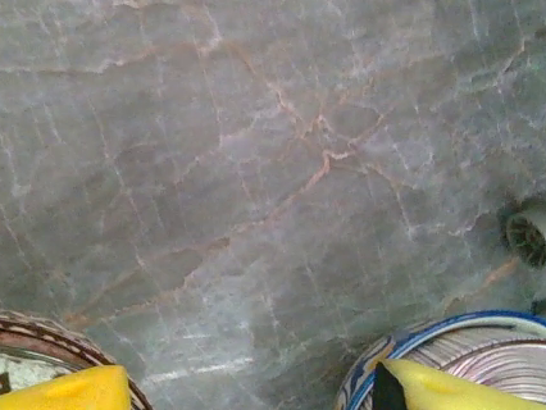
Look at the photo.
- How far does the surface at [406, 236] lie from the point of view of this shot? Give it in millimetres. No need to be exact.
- Somewhere near 233 mm.
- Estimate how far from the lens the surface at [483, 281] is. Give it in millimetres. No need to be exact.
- Estimated at 248 mm.
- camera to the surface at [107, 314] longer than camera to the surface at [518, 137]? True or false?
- false
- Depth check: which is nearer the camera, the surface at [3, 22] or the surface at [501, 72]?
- The surface at [3, 22] is nearer the lens.
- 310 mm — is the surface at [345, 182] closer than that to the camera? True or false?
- true
